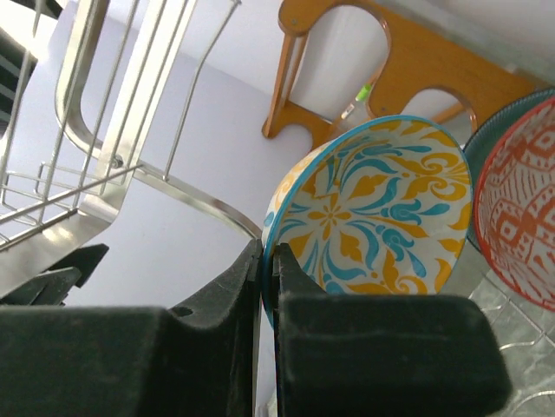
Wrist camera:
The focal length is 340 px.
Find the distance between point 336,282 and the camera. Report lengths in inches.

Around 7.5 inches.

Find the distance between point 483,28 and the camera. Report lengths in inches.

Around 15.4 inches.

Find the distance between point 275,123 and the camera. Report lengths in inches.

Around 32.2 inches.

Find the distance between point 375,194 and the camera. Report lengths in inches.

Around 7.7 inches.

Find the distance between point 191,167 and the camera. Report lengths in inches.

Around 33.7 inches.

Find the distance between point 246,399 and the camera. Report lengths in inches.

Around 2.9 inches.

